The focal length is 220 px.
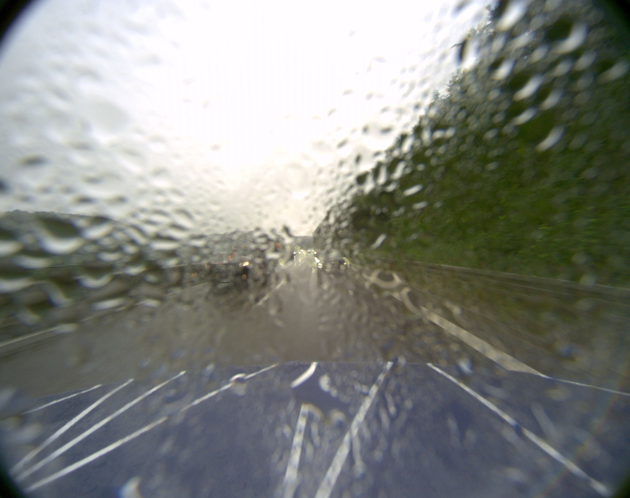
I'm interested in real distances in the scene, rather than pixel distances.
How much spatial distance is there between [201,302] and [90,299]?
3.22m

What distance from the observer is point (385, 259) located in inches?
547

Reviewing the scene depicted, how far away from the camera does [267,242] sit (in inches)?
511

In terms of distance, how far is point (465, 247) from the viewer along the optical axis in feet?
32.7

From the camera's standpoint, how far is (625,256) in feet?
15.3

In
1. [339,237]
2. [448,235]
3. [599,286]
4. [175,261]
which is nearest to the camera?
[599,286]

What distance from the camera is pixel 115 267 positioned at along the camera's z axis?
799cm

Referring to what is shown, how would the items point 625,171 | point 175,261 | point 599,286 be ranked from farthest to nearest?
point 175,261, point 625,171, point 599,286

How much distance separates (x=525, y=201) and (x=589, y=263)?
4188mm

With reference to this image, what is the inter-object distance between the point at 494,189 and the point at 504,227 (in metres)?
3.52

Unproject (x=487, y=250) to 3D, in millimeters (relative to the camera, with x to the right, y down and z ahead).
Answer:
(6300, -23, 8158)

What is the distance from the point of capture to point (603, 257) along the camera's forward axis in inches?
197

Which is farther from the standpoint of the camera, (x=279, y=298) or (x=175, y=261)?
(x=175, y=261)

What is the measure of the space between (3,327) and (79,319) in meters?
1.18

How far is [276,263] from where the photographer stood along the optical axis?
14.4m

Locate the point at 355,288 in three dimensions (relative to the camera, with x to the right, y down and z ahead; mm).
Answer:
(1584, 1484, 8944)

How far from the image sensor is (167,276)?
1042 cm

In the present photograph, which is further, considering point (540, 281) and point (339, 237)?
point (339, 237)

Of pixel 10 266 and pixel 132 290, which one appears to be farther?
pixel 10 266

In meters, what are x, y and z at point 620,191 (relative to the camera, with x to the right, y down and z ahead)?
(8.87, -1.76, 6.46)

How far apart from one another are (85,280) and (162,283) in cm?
312

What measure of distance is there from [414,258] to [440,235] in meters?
3.58

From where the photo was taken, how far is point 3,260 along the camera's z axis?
27.4 metres
